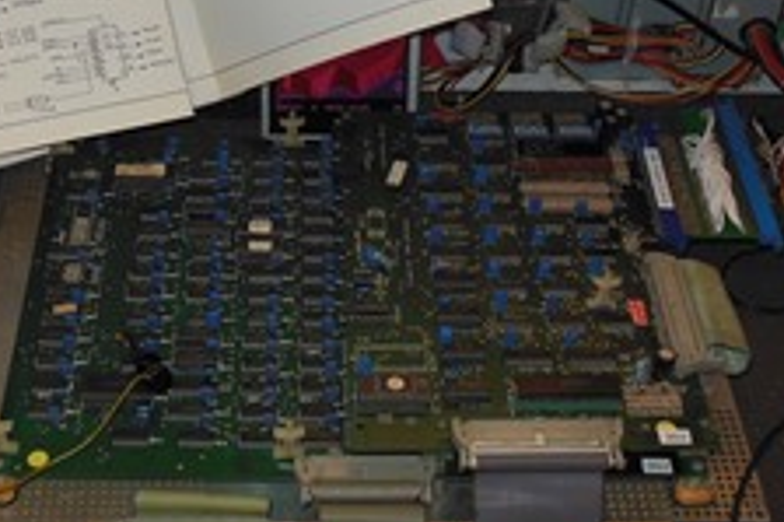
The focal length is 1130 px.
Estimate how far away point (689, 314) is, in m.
0.59
